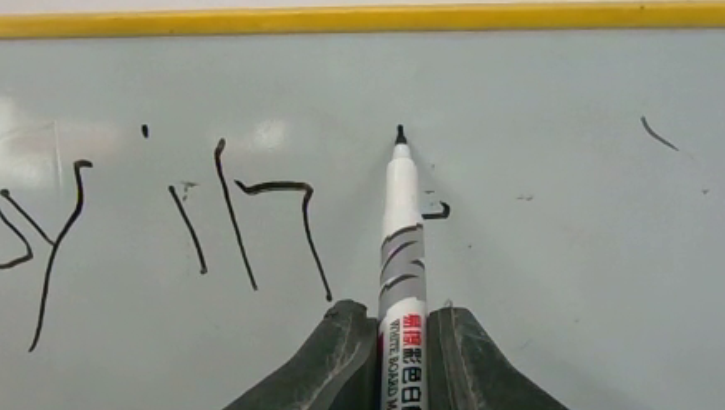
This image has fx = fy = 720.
Need depth of point x=422, y=10 from the camera.

7.2 in

At what distance from the camera does point x=561, y=112 appear?

7.2 in

how far is it point x=415, y=107 to point x=692, y=254

3.3 in

Figure out whether point x=584, y=73 or point x=306, y=407 is nearer the camera.

point x=306, y=407

How far does point x=561, y=112 sit from point x=306, y=407?

4.8 in

